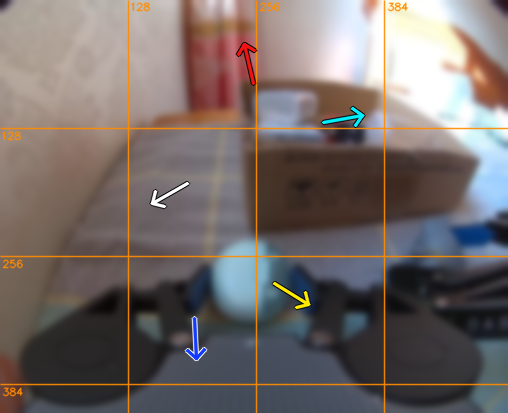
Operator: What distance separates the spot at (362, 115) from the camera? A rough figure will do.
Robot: 15in
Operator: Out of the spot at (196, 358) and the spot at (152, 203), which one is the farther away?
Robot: the spot at (152, 203)
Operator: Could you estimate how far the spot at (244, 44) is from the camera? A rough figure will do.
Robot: 30in
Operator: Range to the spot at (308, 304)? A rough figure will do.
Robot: 4in
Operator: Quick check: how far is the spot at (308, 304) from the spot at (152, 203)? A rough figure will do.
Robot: 7in
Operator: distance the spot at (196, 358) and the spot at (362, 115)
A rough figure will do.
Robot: 17in
